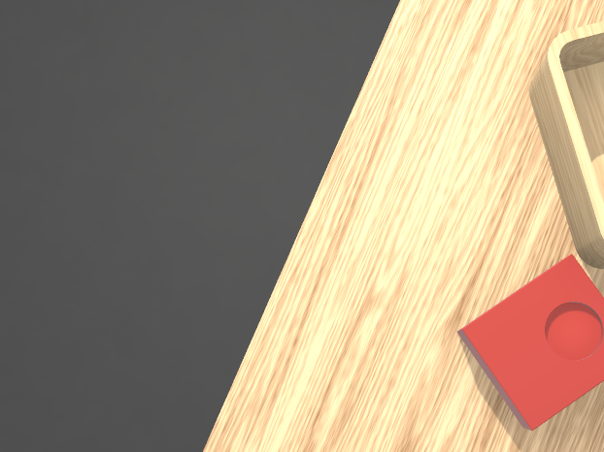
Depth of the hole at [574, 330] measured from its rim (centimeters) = 0.5 cm
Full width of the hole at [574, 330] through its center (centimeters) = 3.4 cm
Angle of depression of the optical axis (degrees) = 80 degrees
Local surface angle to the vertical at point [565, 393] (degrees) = 90 degrees
